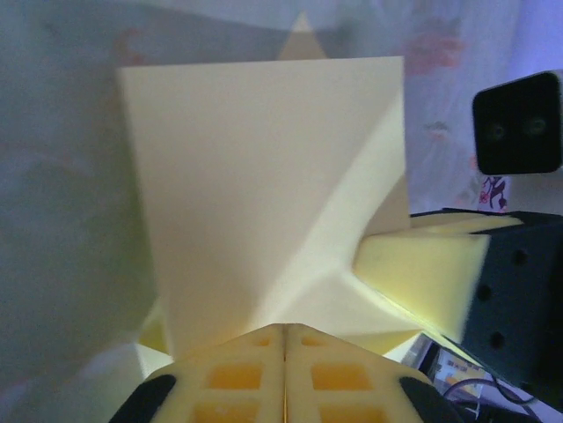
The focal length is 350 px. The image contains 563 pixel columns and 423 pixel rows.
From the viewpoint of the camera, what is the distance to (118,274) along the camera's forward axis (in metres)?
0.070

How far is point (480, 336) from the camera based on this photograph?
109 millimetres

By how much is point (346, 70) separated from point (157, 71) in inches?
2.43

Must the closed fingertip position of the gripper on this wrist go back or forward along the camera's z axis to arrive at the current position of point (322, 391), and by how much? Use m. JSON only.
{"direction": "back", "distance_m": 0.036}

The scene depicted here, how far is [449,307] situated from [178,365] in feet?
0.270

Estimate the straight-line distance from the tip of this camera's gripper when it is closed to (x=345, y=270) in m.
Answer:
0.037

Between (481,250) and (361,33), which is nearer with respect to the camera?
(481,250)

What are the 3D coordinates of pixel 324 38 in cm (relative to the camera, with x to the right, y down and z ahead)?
(1.4, -5.5, 11.0)

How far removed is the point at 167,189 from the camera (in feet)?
0.242

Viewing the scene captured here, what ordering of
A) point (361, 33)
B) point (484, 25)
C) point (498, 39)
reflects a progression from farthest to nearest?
point (498, 39), point (484, 25), point (361, 33)

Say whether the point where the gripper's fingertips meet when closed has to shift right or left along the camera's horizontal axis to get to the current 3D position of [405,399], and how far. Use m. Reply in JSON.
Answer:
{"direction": "right", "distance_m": 0.020}

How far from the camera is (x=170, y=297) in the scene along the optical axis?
0.261 feet

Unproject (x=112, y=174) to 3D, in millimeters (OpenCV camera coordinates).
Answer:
(-32, -7, 65)

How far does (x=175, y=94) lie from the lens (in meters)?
0.070

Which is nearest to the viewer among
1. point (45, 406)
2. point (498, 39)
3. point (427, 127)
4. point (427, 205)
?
point (45, 406)

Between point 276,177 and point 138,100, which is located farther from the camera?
point 276,177

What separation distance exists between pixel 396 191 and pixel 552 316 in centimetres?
7.0

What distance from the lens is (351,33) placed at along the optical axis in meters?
0.123

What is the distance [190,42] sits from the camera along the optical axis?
0.072 meters

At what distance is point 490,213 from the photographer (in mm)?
149

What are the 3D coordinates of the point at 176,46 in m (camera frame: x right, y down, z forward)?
(-0.021, -0.033, 0.069)

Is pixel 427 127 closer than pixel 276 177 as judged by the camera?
No

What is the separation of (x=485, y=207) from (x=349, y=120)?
1.885ft

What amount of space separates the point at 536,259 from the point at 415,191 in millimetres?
124

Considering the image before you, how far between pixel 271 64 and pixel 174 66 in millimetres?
28

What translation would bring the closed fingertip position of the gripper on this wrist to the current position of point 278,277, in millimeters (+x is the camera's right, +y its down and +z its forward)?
(-2, -10, 6)

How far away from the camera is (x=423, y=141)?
0.224 meters
